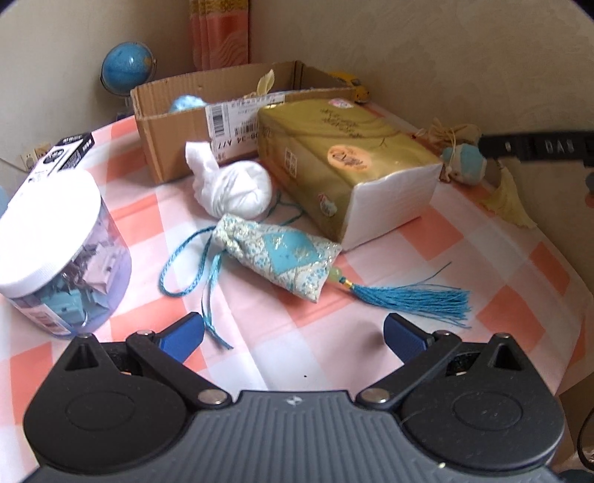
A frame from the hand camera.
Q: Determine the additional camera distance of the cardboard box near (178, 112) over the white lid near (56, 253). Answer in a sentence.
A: The cardboard box near (178, 112) is more remote from the camera than the white lid near (56, 253) by 9 cm.
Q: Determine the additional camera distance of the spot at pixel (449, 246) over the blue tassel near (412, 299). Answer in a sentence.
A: The spot at pixel (449, 246) is more remote from the camera than the blue tassel near (412, 299) by 4 cm.
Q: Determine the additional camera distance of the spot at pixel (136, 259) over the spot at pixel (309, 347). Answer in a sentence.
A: The spot at pixel (136, 259) is more remote from the camera than the spot at pixel (309, 347) by 3 cm.
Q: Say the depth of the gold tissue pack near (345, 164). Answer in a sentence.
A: Along the camera's viewing axis, the gold tissue pack near (345, 164) is 16 cm out.
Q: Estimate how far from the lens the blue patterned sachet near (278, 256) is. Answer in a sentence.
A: In this image, the depth of the blue patterned sachet near (278, 256) is roughly 16 cm.
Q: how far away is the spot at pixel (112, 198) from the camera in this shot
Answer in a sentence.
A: The z-distance from the camera to the spot at pixel (112, 198) is 22 cm.
